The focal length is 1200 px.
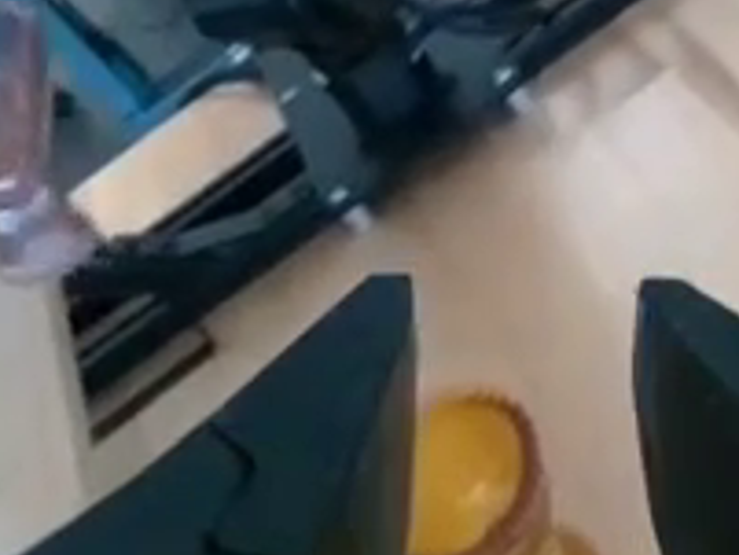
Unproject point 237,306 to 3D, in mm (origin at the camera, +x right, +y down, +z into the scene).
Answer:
(-71, 14, 660)

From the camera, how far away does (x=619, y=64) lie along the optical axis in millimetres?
608

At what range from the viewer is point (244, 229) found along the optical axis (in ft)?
2.136

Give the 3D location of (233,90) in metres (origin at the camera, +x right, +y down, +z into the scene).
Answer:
(-0.089, -0.126, 0.787)

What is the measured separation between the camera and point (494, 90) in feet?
2.006

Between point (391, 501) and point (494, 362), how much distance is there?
0.458 metres

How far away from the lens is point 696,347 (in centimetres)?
8.9

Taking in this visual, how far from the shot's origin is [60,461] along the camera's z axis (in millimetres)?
427

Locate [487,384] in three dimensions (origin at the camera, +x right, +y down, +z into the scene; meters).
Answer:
(0.053, 0.046, 0.540)

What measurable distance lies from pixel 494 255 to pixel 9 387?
233 millimetres

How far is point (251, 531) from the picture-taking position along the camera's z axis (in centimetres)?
6.4

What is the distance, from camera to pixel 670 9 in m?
0.611

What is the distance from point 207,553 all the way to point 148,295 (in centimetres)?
61.4

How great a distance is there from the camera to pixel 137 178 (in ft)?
2.590

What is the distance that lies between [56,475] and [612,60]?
1.154ft

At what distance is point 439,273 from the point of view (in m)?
0.594

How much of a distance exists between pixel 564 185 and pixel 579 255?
46 millimetres

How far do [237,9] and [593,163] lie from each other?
18.8cm
